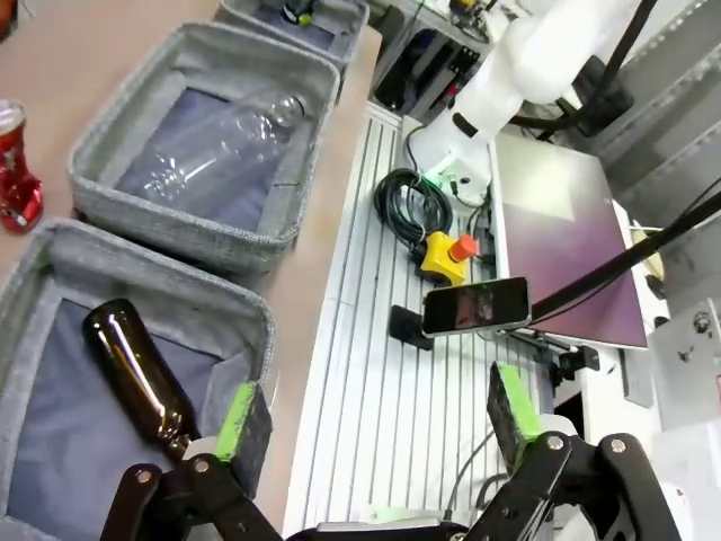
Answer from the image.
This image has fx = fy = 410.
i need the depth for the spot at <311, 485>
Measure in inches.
18.9 in
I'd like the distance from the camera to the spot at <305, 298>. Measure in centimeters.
44.5 cm
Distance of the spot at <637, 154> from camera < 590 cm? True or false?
true
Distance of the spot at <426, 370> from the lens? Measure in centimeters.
64.8 cm
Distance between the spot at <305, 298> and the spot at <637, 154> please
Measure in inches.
127.2 in
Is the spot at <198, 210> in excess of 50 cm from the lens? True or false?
false
